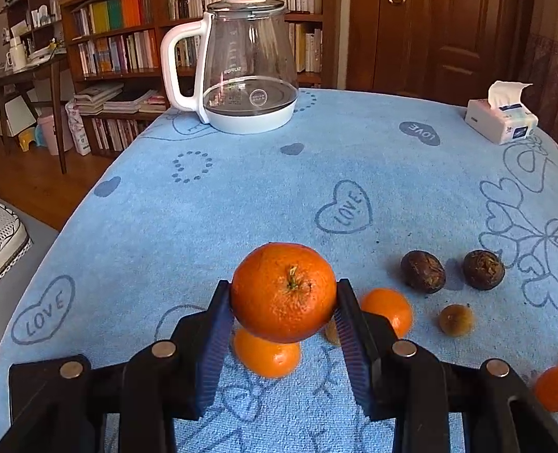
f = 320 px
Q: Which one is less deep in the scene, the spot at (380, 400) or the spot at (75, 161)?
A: The spot at (380, 400)
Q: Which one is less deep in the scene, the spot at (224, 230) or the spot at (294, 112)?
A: The spot at (224, 230)
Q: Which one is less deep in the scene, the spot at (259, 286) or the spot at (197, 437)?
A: The spot at (259, 286)
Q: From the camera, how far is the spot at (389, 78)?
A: 126.7cm
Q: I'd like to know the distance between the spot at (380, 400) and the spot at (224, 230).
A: 24.6cm
